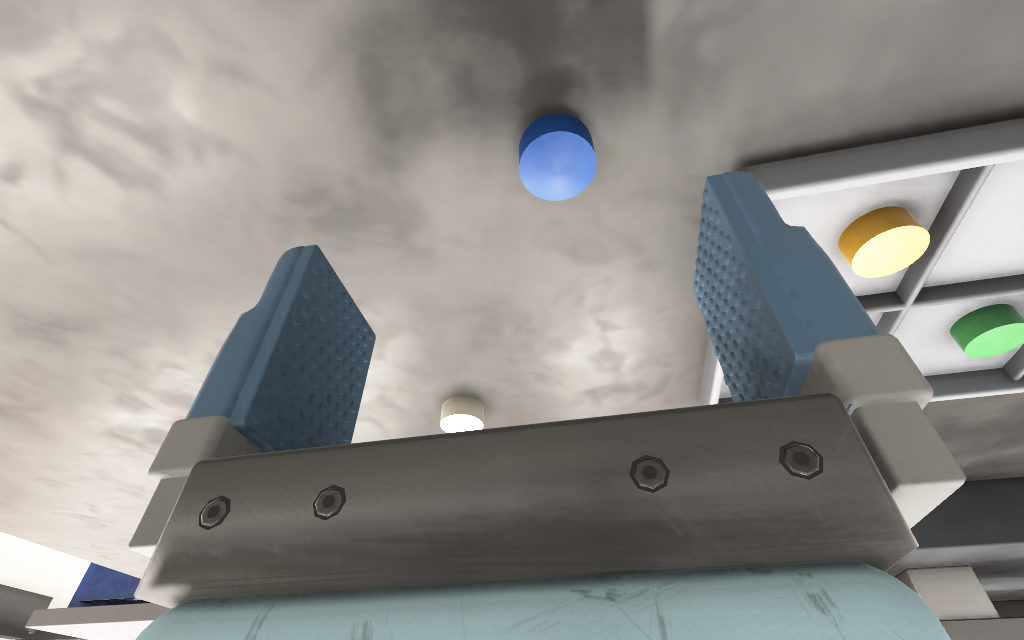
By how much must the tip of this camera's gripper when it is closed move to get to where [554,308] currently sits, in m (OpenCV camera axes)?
(0.020, 0.008, 0.102)

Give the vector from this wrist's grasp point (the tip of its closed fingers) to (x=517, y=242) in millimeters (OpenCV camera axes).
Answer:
(1, -18, 72)

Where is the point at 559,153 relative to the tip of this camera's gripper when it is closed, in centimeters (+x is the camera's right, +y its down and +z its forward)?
(1.5, -4.0, 2.7)

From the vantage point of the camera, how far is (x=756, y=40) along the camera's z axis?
14.5 centimetres

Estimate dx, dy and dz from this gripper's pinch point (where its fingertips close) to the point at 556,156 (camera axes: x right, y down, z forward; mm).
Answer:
(14, -39, 27)

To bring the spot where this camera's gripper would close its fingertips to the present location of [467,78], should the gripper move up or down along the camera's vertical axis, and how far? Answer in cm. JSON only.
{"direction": "up", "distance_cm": 6.2}

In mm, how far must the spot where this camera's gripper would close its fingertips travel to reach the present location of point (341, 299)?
48

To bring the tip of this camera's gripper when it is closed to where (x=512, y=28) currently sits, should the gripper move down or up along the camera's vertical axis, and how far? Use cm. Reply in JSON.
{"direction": "up", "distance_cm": 7.2}

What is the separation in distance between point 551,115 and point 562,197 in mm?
27

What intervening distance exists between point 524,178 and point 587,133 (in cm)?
2.5

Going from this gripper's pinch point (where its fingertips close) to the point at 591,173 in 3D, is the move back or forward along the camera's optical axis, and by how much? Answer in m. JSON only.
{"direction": "forward", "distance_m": 0.034}

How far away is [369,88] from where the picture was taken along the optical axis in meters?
0.155

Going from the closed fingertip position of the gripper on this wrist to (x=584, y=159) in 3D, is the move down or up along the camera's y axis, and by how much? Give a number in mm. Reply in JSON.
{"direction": "up", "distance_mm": 39}

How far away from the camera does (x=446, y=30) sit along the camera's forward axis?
0.143 m

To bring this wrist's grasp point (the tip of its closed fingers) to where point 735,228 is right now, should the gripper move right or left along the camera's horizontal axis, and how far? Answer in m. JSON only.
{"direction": "right", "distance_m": 0.044}

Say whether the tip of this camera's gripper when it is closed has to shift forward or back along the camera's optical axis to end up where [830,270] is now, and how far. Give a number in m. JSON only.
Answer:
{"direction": "back", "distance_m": 0.047}

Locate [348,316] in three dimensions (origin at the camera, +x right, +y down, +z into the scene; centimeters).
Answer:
(-4.5, -0.1, 13.3)

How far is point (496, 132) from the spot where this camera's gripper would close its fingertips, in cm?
6.2

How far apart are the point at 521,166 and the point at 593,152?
0.024 m

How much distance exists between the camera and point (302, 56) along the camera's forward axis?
0.148 metres
